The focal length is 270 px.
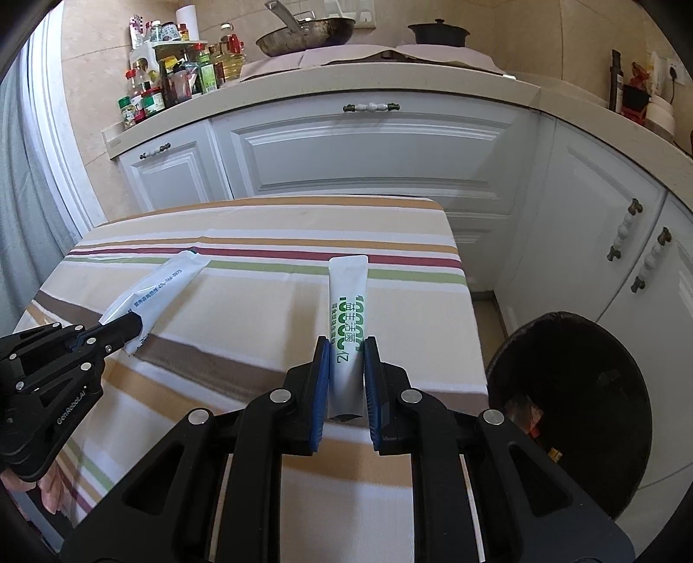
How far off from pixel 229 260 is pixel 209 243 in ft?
0.181

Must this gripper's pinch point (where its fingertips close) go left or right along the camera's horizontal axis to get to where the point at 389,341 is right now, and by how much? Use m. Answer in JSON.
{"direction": "right", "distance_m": 0.027}

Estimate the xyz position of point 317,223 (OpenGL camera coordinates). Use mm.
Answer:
(-33, 62, -293)

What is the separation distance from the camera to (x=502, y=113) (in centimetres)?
44.9

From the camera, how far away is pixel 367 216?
0.295m

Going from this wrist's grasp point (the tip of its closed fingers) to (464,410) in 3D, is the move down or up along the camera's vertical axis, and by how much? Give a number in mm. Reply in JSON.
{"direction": "down", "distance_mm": 41}

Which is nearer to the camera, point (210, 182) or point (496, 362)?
point (496, 362)

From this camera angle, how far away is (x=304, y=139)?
0.555 metres

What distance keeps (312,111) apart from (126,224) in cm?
45.8

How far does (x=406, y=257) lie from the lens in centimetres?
23.9

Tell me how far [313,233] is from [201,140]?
1.719 feet

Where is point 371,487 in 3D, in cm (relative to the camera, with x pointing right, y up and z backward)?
(1.2, -10.9, -10.8)

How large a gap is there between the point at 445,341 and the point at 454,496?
5.46 inches

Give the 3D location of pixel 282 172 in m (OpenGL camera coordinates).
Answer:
(-0.164, 0.269, -0.618)

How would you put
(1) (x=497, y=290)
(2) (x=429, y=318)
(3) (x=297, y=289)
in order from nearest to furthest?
(2) (x=429, y=318) → (3) (x=297, y=289) → (1) (x=497, y=290)

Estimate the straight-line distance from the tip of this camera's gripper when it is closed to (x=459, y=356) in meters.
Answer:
0.081

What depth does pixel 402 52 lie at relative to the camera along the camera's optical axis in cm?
41.4

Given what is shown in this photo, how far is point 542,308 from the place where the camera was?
0.534m

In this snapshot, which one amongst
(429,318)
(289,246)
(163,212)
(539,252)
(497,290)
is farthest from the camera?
(497,290)

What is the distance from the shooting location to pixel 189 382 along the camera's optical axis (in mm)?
158

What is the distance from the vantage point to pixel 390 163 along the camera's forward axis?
585 millimetres

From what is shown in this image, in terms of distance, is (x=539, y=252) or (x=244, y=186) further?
(x=244, y=186)

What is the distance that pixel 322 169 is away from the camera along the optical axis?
0.608 meters

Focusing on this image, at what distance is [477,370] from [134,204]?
101.2cm

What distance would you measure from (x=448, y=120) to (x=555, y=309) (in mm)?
495

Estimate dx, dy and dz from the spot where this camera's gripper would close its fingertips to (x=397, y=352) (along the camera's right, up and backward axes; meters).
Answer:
(0.032, -0.012, -0.040)

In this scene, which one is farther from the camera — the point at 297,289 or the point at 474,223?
the point at 474,223
